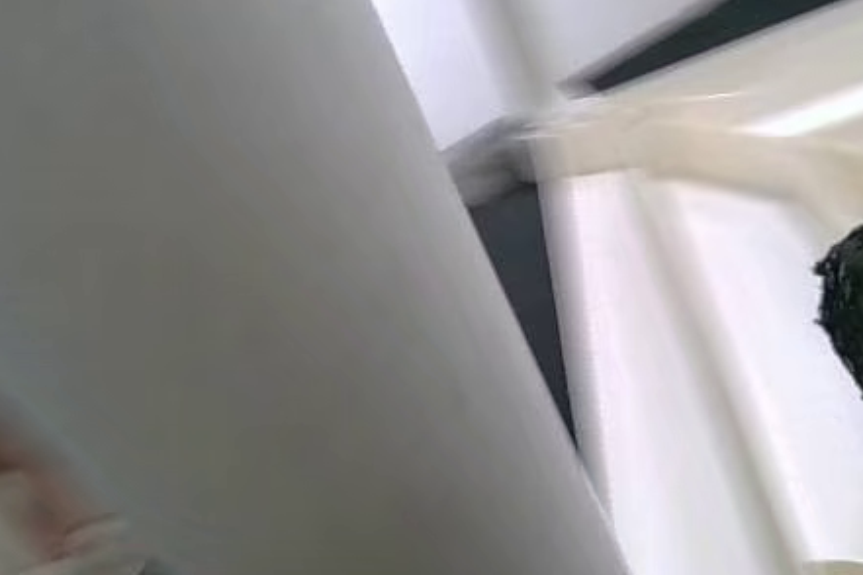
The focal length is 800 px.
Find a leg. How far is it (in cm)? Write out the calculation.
Location: (284, 315)
Edges: (28, 415), (464, 217)
Apparent size = √((464 - 28)² + (415 - 217)²) = 479 px
Physical size ≈ 3.9 cm
Depth = focal length × physical size / apparent size = 800 × 3.9 / 479 = 6.5 cm
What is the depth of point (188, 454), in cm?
6.5
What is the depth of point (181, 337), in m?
0.060
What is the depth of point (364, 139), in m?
0.064
